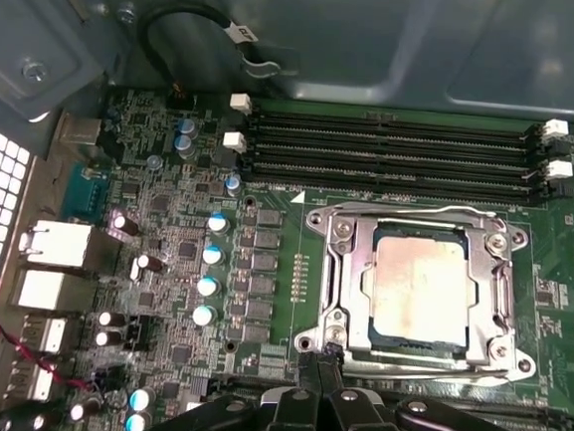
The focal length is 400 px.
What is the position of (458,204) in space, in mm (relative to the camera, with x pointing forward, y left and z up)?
(187, -82, 5)

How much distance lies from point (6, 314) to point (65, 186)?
0.06 meters

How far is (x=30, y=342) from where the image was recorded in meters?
0.16

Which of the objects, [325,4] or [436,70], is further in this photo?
[436,70]

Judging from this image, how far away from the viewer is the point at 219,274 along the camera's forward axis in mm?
182

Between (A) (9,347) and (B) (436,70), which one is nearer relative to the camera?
(A) (9,347)

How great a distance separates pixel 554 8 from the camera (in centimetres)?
13.7

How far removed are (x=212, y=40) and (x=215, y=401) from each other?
14.3cm

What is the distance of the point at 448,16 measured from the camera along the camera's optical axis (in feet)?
0.48

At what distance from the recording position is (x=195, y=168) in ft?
0.65

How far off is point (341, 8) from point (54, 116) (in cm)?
12.9

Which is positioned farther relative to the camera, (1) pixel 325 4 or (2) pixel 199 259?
(2) pixel 199 259

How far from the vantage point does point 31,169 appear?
160 mm

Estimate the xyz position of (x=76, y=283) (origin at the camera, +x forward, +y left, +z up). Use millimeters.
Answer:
(165, 88, -28)

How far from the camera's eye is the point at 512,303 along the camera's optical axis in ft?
0.56

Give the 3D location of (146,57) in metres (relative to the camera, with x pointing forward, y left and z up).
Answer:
(0.171, 0.061, 0.069)

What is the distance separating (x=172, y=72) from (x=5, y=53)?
7.9 centimetres

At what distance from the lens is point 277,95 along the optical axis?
8.14 inches

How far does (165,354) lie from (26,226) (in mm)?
78

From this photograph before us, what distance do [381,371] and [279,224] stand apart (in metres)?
0.08

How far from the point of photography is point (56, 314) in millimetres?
165
